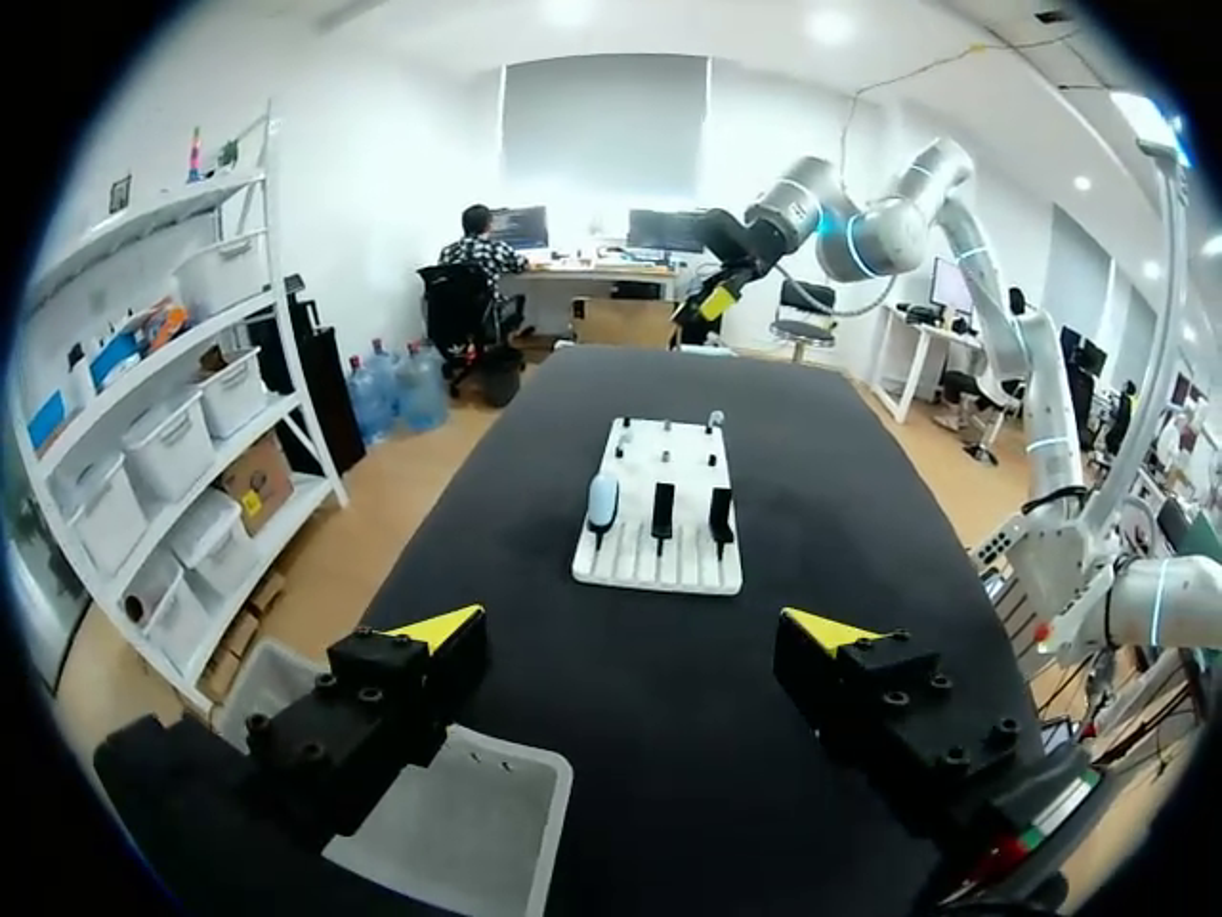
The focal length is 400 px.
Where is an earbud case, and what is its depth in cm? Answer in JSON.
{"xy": [602, 501], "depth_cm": 37.9}
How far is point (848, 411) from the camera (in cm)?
68.2
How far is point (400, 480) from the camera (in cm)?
164.0
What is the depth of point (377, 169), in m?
1.531
